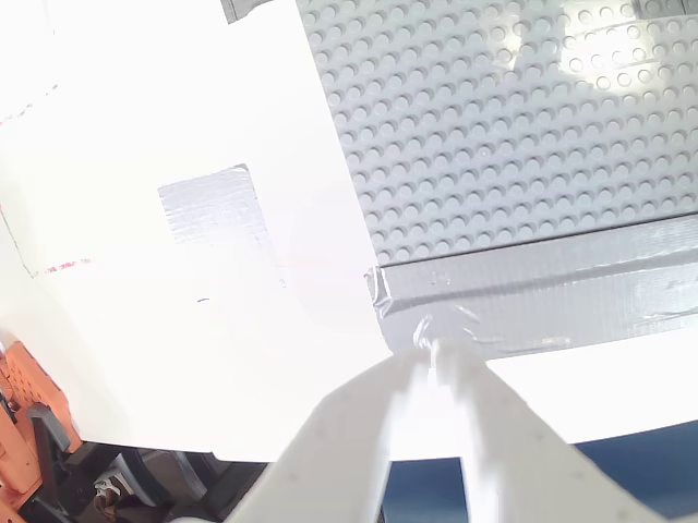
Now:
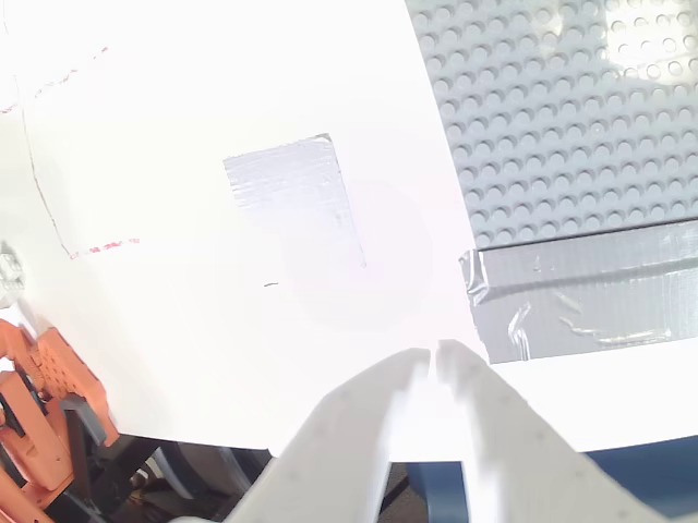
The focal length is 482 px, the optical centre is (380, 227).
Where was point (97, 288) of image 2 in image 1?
[56, 304]
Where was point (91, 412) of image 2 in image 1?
[55, 420]
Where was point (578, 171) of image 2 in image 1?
[467, 193]
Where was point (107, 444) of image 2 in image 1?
[71, 450]
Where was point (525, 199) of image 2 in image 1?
[419, 220]
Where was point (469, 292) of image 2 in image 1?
[375, 305]
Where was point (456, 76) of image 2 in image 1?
[355, 109]
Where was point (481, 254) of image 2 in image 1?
[383, 270]
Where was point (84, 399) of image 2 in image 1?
[48, 408]
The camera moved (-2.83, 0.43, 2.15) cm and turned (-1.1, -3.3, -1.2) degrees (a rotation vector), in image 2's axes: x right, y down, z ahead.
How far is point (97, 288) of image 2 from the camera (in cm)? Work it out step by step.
Same point in image 1: (56, 304)
Lens distortion: too large to triangulate
Depth by eye ≈ 29.1 cm
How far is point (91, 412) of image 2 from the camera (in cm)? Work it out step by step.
Same point in image 1: (55, 420)
Lens distortion: too large to triangulate
Depth by eye ≈ 31.5 cm
